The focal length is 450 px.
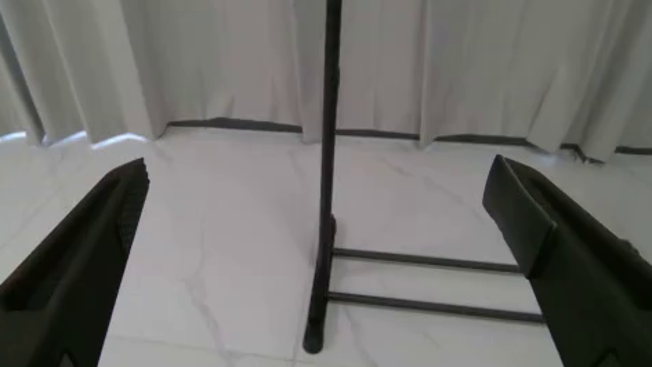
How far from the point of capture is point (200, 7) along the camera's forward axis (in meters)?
1.44

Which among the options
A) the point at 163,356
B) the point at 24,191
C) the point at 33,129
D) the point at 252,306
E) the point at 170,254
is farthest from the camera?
the point at 33,129

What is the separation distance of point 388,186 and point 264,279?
521 mm

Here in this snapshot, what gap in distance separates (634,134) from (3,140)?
2186mm

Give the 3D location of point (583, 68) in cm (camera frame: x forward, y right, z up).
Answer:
(145.3, 78.1, 35.3)

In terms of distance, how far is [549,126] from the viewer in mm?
1545

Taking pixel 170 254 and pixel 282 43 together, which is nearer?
pixel 170 254

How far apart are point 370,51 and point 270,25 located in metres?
0.34

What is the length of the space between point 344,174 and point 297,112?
0.985ft

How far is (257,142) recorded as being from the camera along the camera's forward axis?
1.59 meters

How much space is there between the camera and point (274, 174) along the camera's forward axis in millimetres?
1432

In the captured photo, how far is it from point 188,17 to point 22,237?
0.85 m

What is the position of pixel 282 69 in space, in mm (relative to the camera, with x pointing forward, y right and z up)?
(1514, -150, 384)

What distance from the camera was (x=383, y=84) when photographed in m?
1.56

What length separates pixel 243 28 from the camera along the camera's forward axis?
147.4 centimetres

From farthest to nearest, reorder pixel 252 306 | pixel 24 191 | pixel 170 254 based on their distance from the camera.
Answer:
pixel 24 191 → pixel 170 254 → pixel 252 306

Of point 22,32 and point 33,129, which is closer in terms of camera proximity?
point 22,32

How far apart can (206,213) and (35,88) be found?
0.79 meters

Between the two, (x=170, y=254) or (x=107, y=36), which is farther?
(x=107, y=36)

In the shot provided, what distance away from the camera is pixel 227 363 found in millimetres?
879

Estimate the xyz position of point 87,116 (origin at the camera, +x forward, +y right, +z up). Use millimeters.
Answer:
(1494, -832, 234)

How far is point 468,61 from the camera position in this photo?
151.0 centimetres

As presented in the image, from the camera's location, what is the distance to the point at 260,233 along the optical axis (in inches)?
47.22
